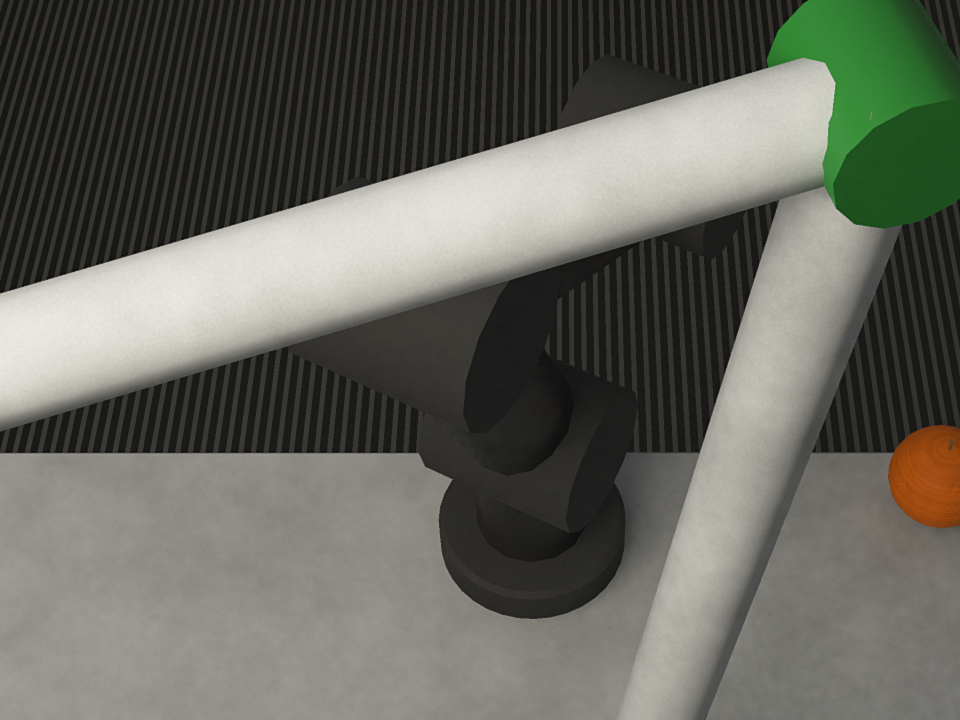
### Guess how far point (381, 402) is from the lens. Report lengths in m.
2.52

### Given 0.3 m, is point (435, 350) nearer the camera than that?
no

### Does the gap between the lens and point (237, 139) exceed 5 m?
no

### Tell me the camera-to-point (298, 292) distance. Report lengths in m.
0.52

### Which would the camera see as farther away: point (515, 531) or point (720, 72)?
point (720, 72)

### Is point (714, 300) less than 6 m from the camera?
yes

